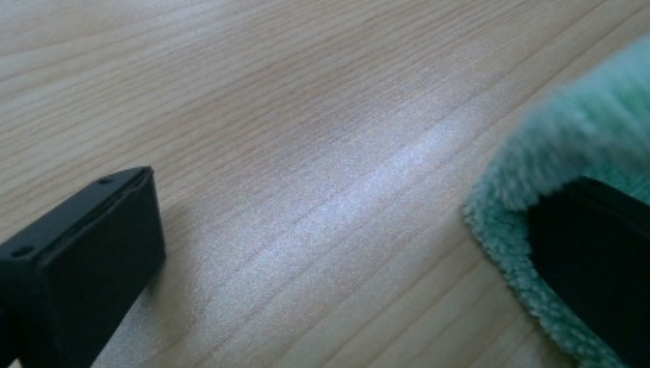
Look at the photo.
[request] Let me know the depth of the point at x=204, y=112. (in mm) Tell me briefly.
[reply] Looks like 112 mm.
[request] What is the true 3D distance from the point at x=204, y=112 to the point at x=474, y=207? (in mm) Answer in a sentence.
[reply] I get 81 mm.
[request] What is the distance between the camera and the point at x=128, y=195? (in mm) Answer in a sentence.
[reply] It's roughly 71 mm from the lens.
